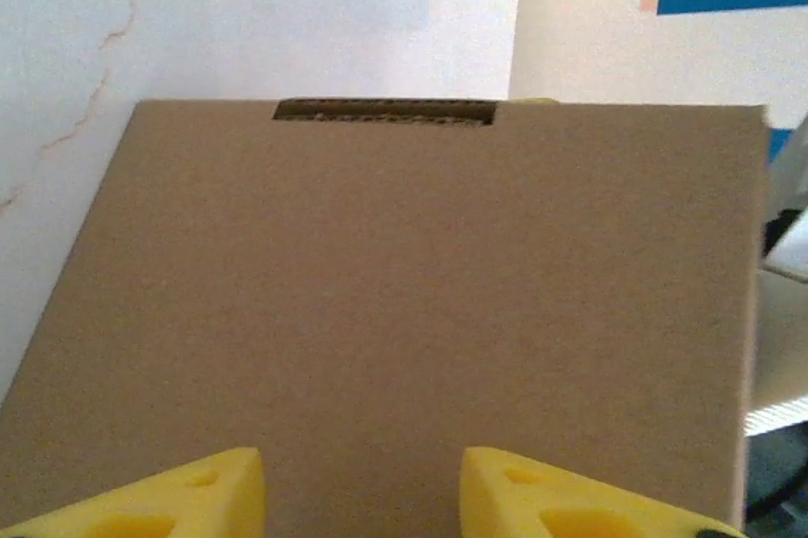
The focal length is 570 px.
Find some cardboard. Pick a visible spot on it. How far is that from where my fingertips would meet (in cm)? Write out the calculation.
Where the fingertips would meet: at (362, 475), depth: about 9.4 cm
Cardboard: at (360, 301), depth: about 12.6 cm
Forward = object depth - fingertip depth = 12.6 - 9.4 = 3.2 cm
Right of the fingertips: about 0.0 cm
Down from the fingertips: about -2.7 cm
Distance = sqrt(forward^2 + right^2 + down^2) = sqrt(3.2^2 + 0.0^2 + (-2.7)^2) = 4.2 cm
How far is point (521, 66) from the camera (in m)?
0.629
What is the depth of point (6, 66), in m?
0.136
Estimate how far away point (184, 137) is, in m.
0.160
